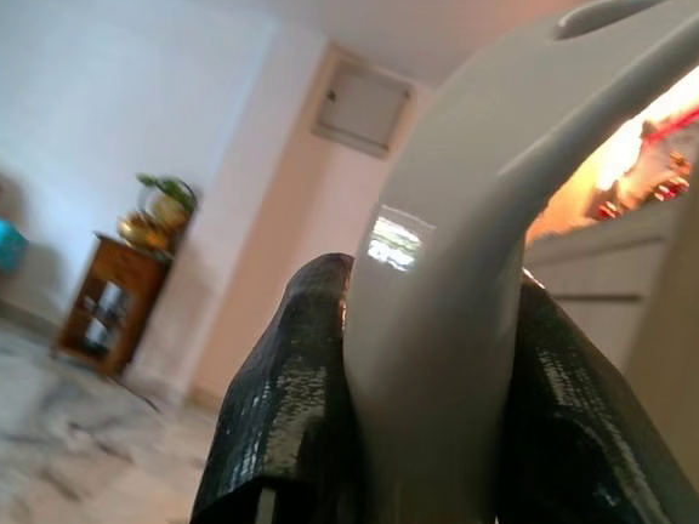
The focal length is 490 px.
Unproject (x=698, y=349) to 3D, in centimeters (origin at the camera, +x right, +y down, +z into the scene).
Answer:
(55.5, 14.0, 79.3)

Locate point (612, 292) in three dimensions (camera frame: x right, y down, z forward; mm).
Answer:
(480, 56, 906)

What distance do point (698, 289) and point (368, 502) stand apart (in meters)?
0.92

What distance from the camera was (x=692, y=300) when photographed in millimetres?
797

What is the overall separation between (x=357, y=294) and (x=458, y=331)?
0.042ft

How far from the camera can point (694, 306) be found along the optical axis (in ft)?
2.62

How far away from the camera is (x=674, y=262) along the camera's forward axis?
80.5 cm

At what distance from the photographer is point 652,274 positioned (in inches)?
32.37

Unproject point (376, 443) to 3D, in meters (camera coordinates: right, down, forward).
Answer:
(0.003, 0.022, 0.061)

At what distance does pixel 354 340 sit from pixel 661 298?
0.90 meters

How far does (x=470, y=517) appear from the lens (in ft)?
0.22

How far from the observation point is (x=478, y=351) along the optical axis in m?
0.06

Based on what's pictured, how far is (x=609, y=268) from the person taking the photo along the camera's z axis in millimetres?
959

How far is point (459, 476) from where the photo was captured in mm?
63

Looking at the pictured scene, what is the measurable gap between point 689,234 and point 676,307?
0.395ft

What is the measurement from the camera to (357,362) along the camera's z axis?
0.196 ft
